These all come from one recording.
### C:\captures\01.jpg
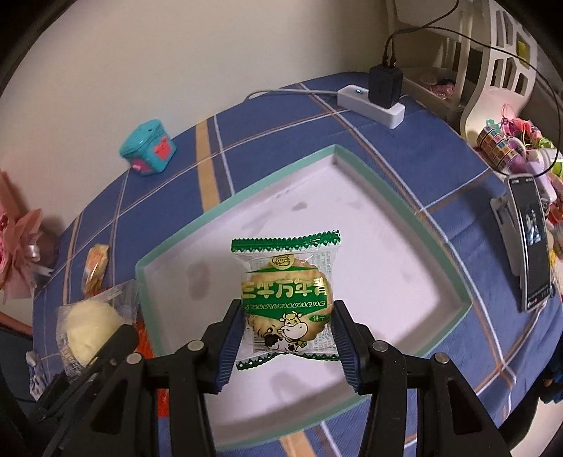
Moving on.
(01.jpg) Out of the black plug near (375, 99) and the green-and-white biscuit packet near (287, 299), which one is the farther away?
The black plug.
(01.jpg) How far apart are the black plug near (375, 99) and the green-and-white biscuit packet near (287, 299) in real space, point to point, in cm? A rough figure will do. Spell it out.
Thirty-three centimetres.
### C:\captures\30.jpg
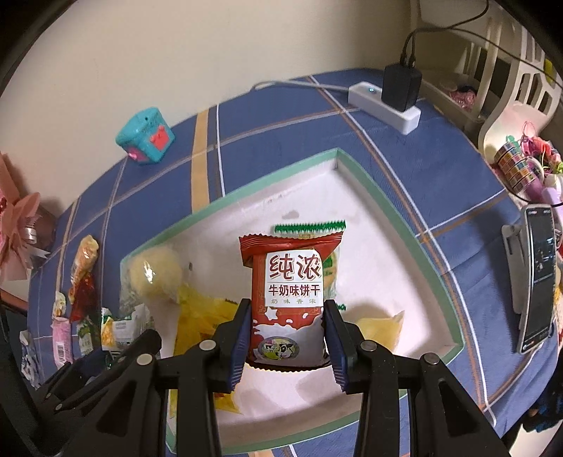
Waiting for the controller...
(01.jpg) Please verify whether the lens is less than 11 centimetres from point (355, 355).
Yes.
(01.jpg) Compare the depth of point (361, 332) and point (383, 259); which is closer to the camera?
Point (361, 332).
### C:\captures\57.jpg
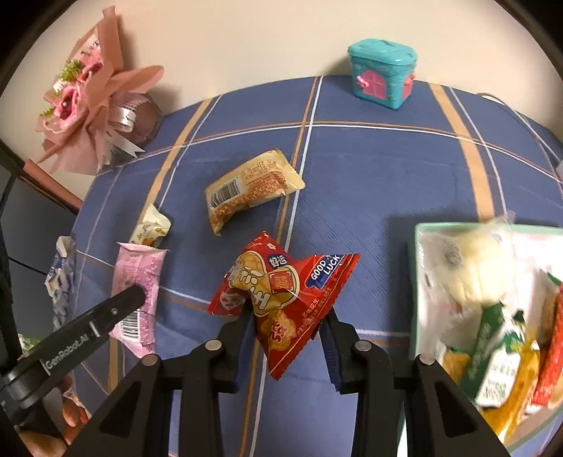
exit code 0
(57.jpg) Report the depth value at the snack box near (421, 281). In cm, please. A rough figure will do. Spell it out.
Fourteen centimetres.
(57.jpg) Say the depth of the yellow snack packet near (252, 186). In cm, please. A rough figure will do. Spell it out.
Nineteen centimetres.
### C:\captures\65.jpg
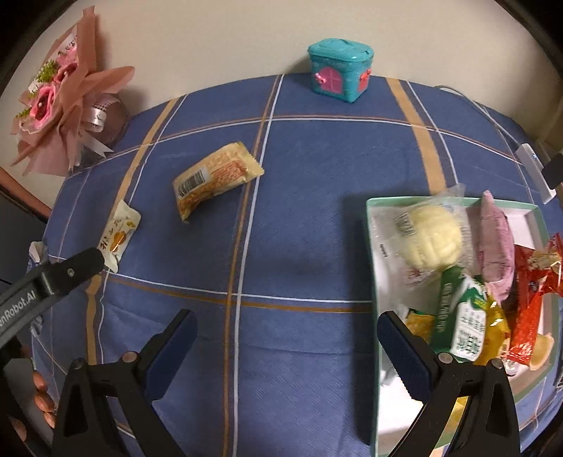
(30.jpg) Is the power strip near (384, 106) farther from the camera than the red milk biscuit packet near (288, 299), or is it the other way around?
The power strip.
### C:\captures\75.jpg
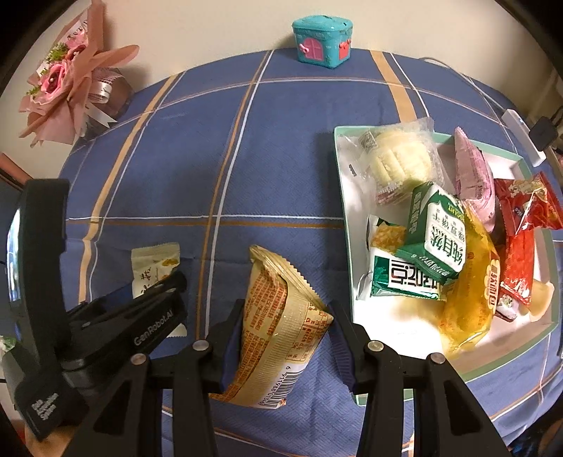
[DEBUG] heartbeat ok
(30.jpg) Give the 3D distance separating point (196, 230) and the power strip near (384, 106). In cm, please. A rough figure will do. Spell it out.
Thirty centimetres.
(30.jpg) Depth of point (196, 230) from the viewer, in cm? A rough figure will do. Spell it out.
Twenty-three centimetres.
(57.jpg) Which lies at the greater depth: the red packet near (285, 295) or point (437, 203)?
Point (437, 203).
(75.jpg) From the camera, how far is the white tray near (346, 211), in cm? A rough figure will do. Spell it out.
Sixteen centimetres.
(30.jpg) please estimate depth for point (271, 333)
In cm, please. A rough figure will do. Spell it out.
Eleven centimetres.
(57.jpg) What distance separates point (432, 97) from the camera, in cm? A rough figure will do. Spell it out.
Twenty-one centimetres.
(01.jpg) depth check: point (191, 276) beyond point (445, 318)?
Yes.
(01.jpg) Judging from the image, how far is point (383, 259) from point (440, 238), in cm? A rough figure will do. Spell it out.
Eight centimetres.
